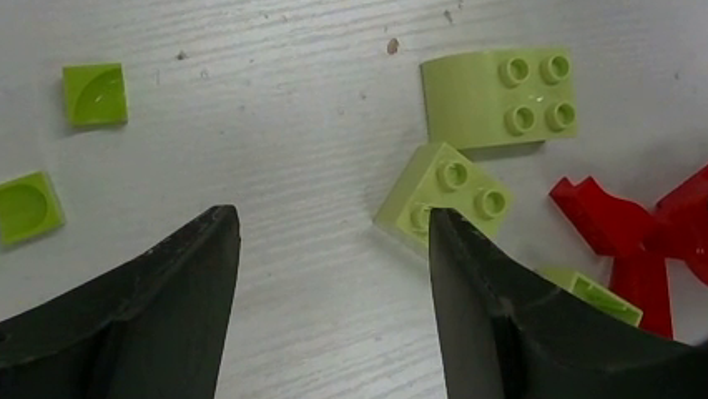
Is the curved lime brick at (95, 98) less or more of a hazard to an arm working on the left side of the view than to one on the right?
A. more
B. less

A

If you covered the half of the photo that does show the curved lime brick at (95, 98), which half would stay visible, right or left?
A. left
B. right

B

